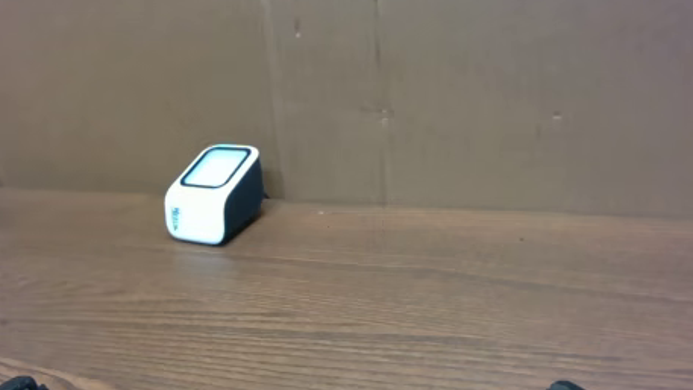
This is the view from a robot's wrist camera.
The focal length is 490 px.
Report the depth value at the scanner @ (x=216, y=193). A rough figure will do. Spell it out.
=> Fifty-seven centimetres.
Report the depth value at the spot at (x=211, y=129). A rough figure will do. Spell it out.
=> Seventy-one centimetres.
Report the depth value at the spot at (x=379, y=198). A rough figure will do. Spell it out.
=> Sixty-six centimetres.
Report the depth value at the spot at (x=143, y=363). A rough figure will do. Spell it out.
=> Thirty-nine centimetres.
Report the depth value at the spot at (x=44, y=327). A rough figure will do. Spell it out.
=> Forty-four centimetres.
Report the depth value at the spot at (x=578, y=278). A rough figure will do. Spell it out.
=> Forty-seven centimetres.
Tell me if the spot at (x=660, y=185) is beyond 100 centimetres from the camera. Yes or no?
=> No.
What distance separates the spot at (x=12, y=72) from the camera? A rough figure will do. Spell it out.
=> Eighty-one centimetres.
